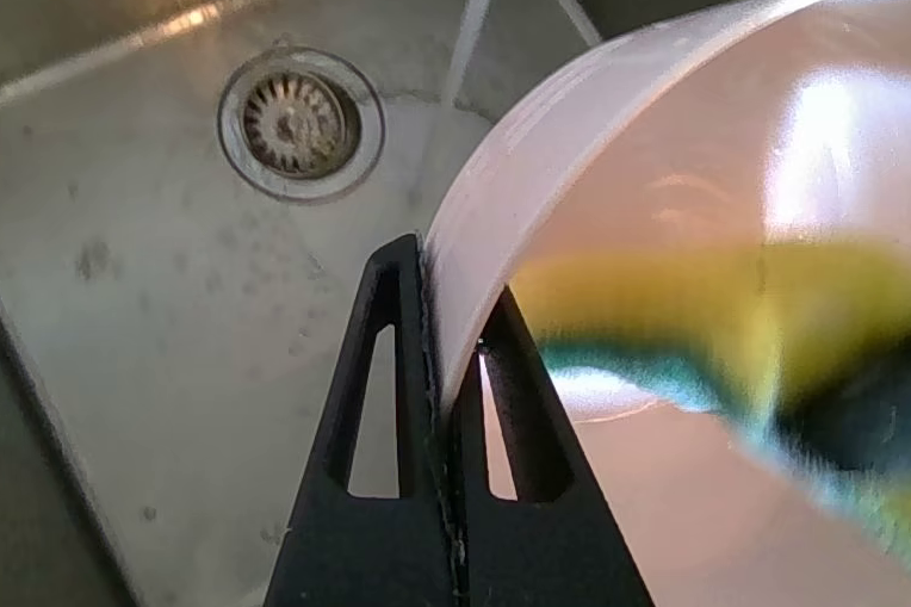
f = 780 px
The drain strainer at x=301, y=112 less wide than 5 centimetres?
Answer: no
What's the z-distance of the drain strainer at x=301, y=112 from the camera? Roughly is fine. Don't use digits.
Answer: fifty-four centimetres
